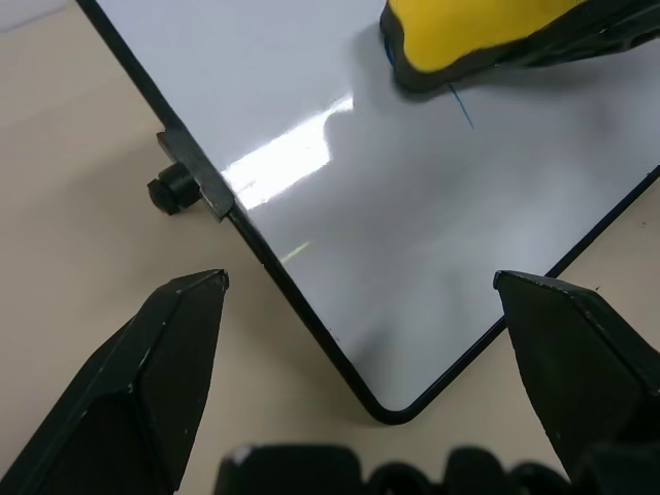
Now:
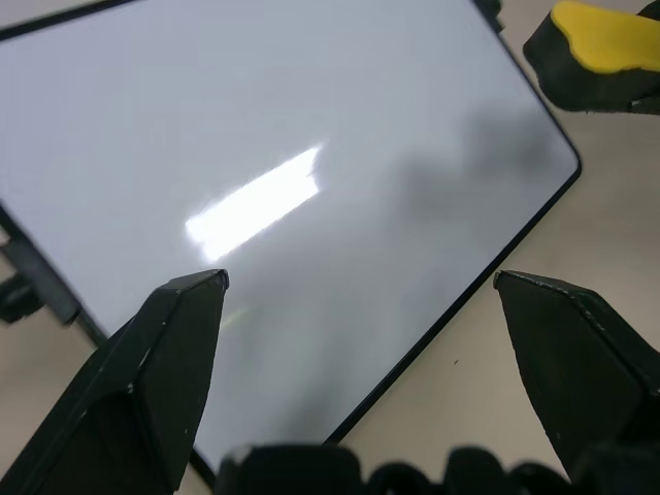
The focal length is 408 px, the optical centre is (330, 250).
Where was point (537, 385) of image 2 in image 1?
on the gripper
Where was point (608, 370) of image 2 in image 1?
on the gripper
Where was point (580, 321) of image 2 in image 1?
on the gripper
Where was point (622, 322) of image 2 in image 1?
on the gripper
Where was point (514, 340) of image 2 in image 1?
on the gripper
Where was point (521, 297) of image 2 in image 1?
on the gripper
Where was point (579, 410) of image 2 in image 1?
on the gripper
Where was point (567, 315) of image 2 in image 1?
on the gripper
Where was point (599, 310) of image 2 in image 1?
on the gripper
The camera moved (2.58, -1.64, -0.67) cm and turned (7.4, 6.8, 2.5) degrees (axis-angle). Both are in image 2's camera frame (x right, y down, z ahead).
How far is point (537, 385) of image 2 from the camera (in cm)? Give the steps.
Same point in image 1: it moves with the camera, so can't triangulate
Depth by eye ≈ 8.5 cm
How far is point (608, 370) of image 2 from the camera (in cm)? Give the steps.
Same point in image 1: it moves with the camera, so can't triangulate
Depth by eye ≈ 6.5 cm
